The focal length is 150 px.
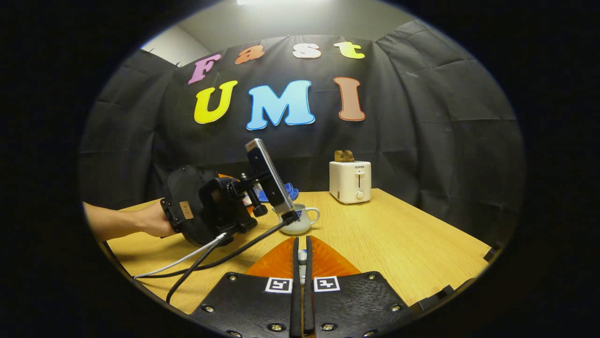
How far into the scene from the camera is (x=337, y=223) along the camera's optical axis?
0.365 meters

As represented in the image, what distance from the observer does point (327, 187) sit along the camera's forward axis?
2.445 ft

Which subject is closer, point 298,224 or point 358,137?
point 298,224

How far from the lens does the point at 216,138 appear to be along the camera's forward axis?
0.724 m

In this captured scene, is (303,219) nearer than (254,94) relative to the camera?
Yes

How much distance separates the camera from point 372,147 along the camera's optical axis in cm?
71.4

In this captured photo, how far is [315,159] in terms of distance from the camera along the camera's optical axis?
0.728 m

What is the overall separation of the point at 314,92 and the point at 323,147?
0.348 m

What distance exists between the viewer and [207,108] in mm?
704

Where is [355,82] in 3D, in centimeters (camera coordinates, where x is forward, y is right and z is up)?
(67.7, 31.1, 58.3)

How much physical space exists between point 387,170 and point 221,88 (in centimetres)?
110.6

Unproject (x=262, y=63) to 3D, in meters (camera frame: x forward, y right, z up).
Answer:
(0.685, -0.244, 0.783)

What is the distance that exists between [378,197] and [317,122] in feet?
1.595

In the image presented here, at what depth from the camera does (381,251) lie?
20.2cm

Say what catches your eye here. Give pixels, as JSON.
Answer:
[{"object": "teapot", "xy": [302, 220]}]

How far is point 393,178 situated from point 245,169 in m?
0.783

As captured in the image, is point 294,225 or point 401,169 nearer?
point 294,225

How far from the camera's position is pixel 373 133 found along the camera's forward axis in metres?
0.707
